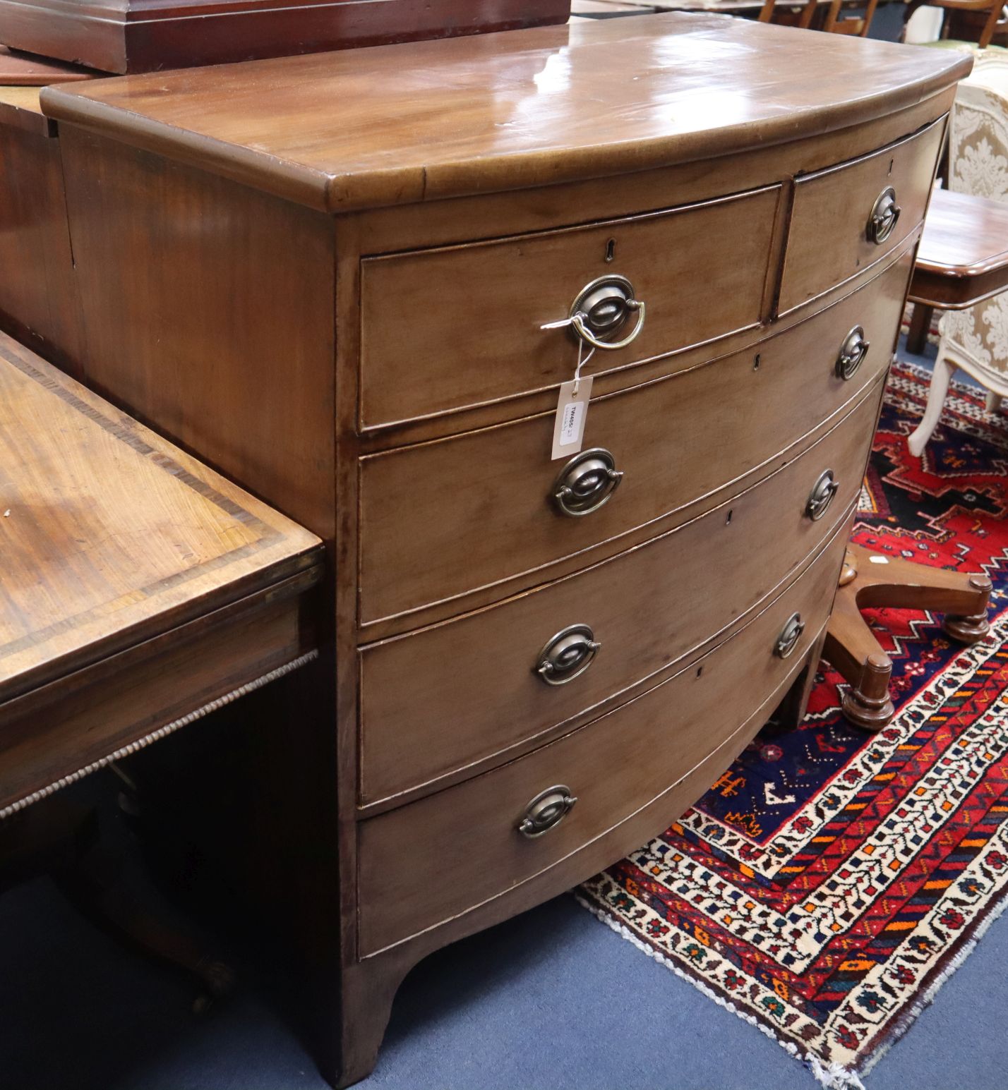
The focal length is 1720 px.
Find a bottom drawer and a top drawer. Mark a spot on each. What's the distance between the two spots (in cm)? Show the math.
Bottom drawer: at (594, 768), depth ≈ 215.4 cm
Top drawer: at (534, 287), depth ≈ 169.0 cm
Offset across the image ≈ 54.0 cm
Depth offset = 215.4 - 169.0 = 46.4 cm
Straight-line distance = √(offset across the image² + depth offset²) = √(54.0² + 46.4²) = 71.2 cm
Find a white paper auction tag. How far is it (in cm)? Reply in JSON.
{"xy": [571, 418], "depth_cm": 179.9}
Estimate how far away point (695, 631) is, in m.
2.199
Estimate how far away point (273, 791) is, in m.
2.013
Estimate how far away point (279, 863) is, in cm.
208.0
